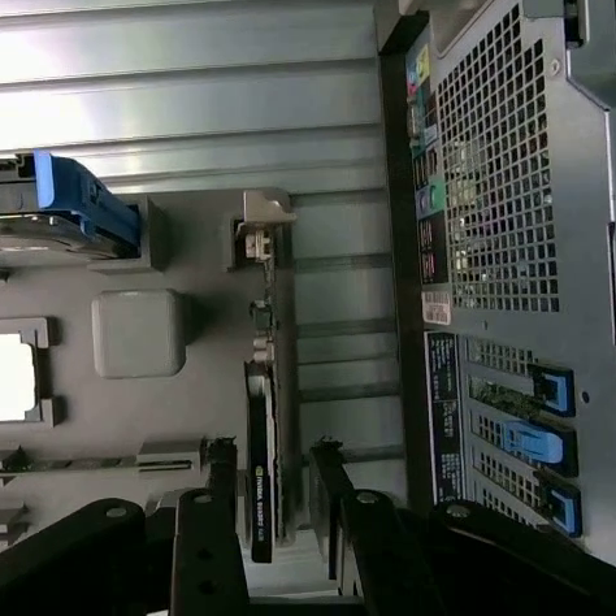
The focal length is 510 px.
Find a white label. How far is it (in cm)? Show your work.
Location: (436, 300)
Edge pixels: (436, 291), (436, 324)
Apparent size = 324 − 291 = 33 px
Real size ≈ 1.8 cm
Depth = focal length × real size / apparent size = 510 × 1.8 / 33 = 27.8 cm
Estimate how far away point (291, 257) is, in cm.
30.9
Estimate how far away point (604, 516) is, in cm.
15.6
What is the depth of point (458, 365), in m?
0.297
